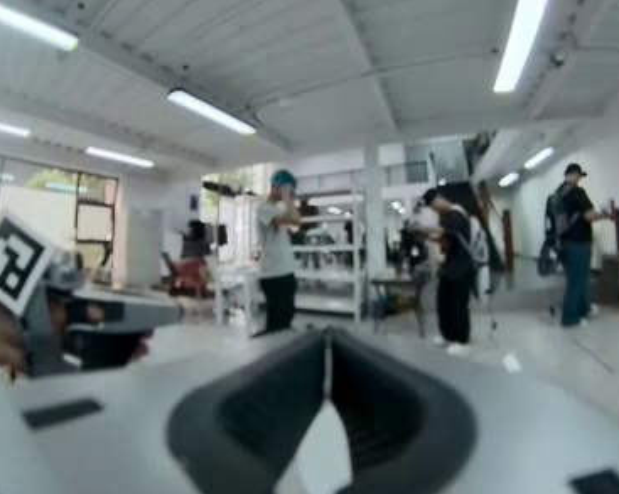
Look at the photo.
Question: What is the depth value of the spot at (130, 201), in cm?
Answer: 506.9

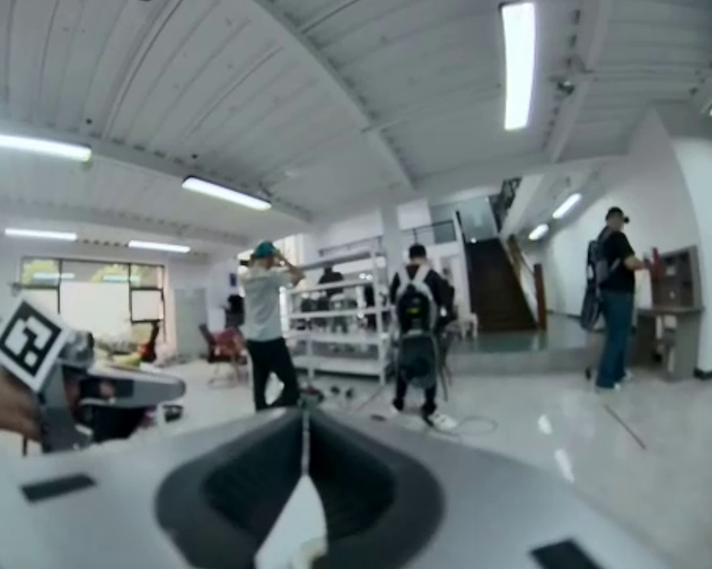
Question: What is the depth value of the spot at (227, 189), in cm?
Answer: 235.4

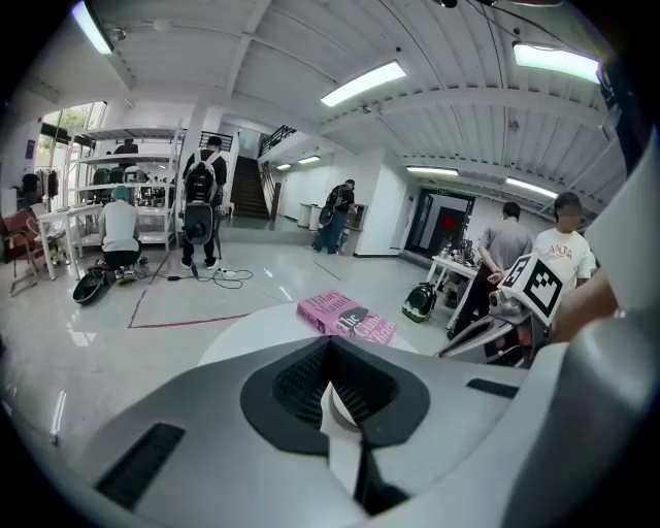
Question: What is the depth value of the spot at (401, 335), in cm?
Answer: 141.3

